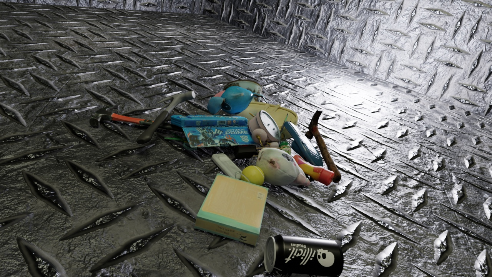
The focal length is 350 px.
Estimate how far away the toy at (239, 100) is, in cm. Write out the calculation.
Opposite edges: (207, 108), (264, 97)
True size parallel to the image plane ≈ 20.8 cm
Size in the image = √((264 − 207)² + (108 − 97)²) = 58 px
Depth = focal length × true size / size in the image = 350 × 20.8 / 58 = 125.5 cm
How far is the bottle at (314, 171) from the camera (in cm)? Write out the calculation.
Opposite edges: (293, 157), (333, 176)
True size parallel to the image plane ≈ 13.9 cm
Size in the image = √((333 − 293)² + (176 − 157)²) = 44 px
Depth = focal length × true size / size in the image = 350 × 13.9 / 44 = 110.6 cm
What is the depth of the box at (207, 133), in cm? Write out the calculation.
Opposite edges: (171, 123), (247, 121)
True size parallel to the image plane ≈ 24.6 cm
Size in the image = √((247 − 171)² + (123 − 121)²) = 76 px
Depth = focal length × true size / size in the image = 350 × 24.6 / 76 = 113.3 cm
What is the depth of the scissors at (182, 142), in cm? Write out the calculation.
Opposite edges: (162, 138), (197, 147)
True size parallel to the image plane ≈ 11.3 cm
Size in the image = √((197 − 162)² + (147 − 138)²) = 36 px
Depth = focal length × true size / size in the image = 350 × 11.3 / 36 = 109.9 cm
